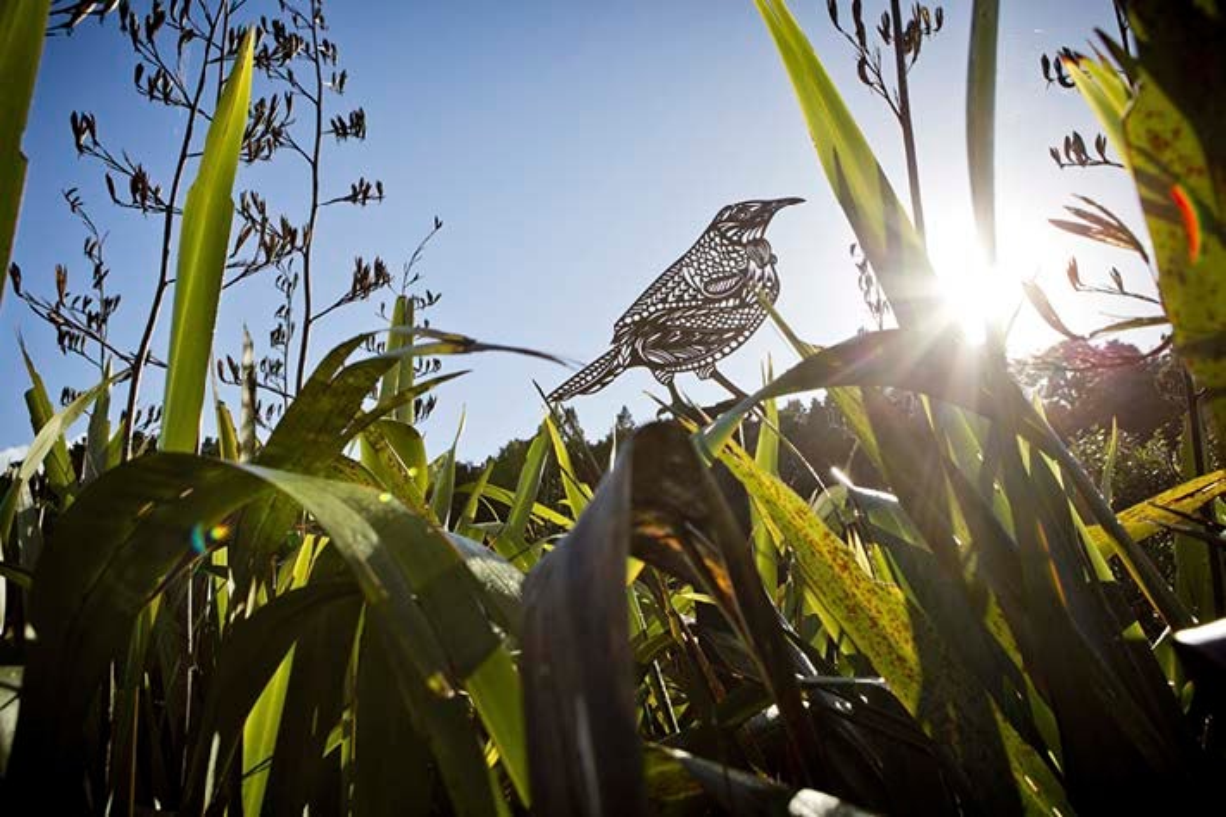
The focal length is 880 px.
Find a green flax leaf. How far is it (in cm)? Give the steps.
Position in the image: (204, 261)
Opposite edges: (173, 450), (252, 30)
Size in pixels = sqrt((252 - 173)^2 + (450 - 30)^2) = 427 px
Actual size ≈ 50.0 cm
Distance from the camera = focal length * actual size / size in pixels = 880 * 50.0 / 427 = 103.0 cm
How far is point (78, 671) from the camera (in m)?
0.770
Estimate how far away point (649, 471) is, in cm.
70.9
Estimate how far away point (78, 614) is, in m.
0.783
